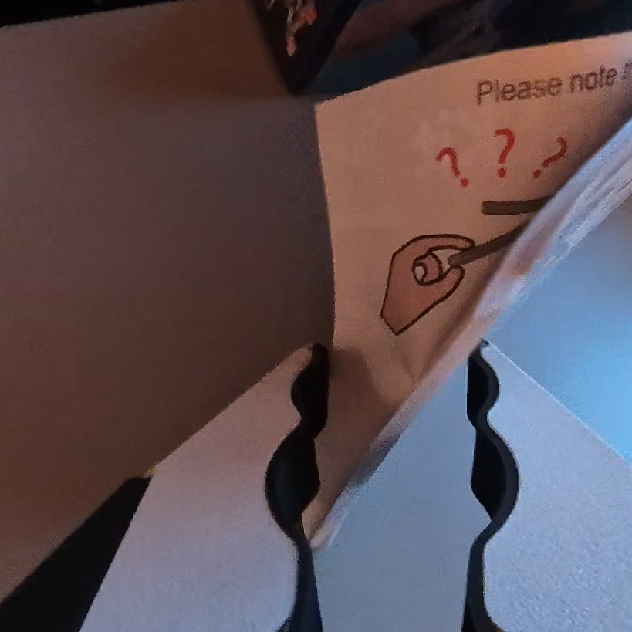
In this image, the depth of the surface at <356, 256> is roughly 12.3 cm.
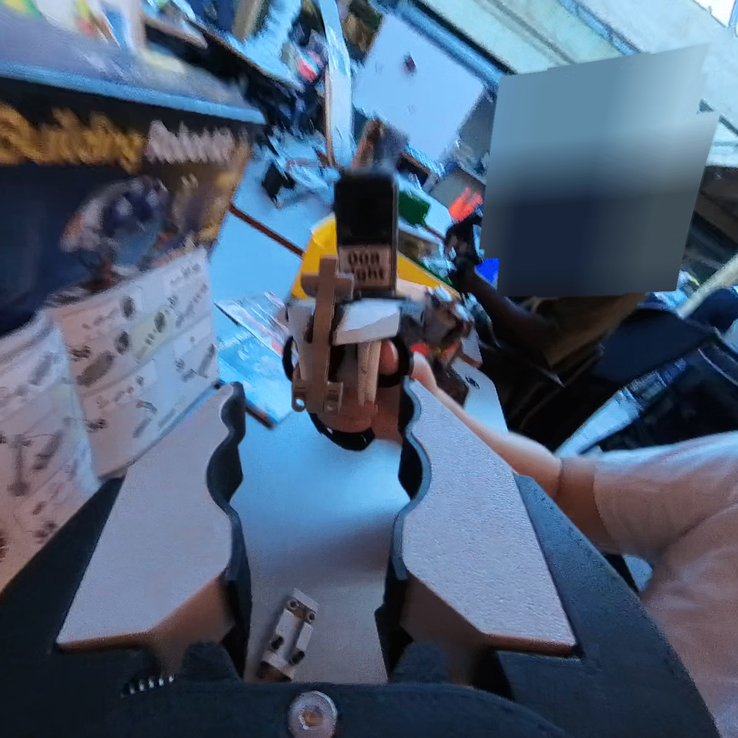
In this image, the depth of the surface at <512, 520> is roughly 8.1 cm.
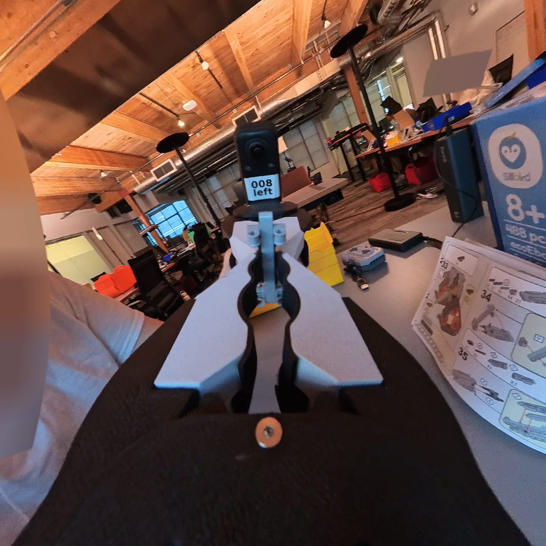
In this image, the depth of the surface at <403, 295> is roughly 38.5 cm.
